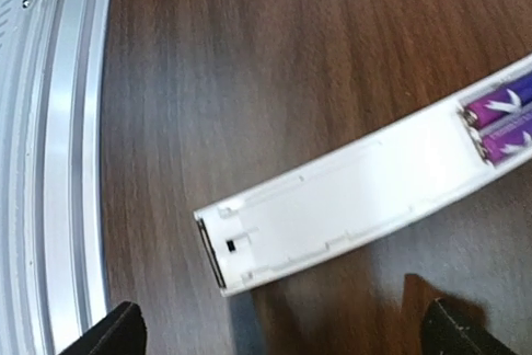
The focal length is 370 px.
tcp to the thin white plastic strip at (x=397, y=174) along the approach axis, how far
a) 0.030 metres
b) 0.019 metres
a
lateral delta fingertips to the thin white plastic strip at (x=397, y=174)
a) left: 0.034 metres
b) right: 0.034 metres
b
which way in the cam pic up or down so the jaws face the thin white plastic strip at (x=397, y=174)
a) up
b) down
a
